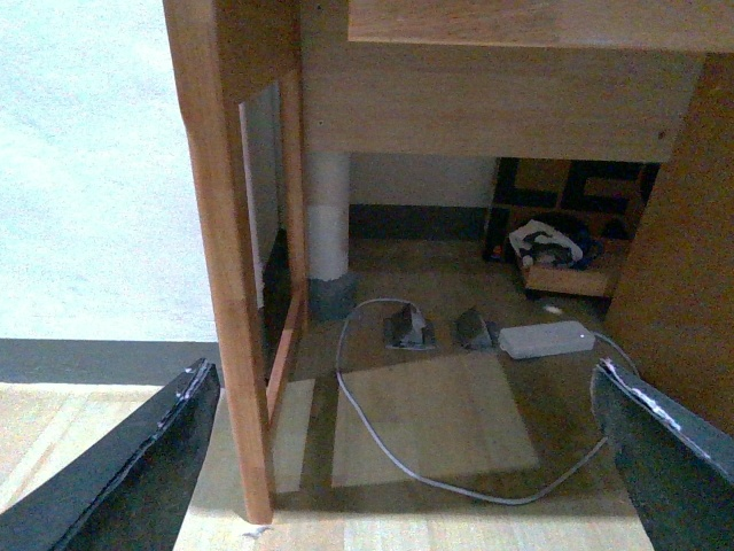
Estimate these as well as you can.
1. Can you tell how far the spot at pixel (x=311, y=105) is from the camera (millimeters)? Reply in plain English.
From the look of it, the spot at pixel (x=311, y=105) is 803 millimetres from the camera.
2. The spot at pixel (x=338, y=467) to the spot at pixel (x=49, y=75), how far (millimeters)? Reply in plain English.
The spot at pixel (x=338, y=467) and the spot at pixel (x=49, y=75) are 693 millimetres apart.
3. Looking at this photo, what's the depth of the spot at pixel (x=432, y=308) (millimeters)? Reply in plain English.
The spot at pixel (x=432, y=308) lies at roughly 1080 millimetres from the camera.
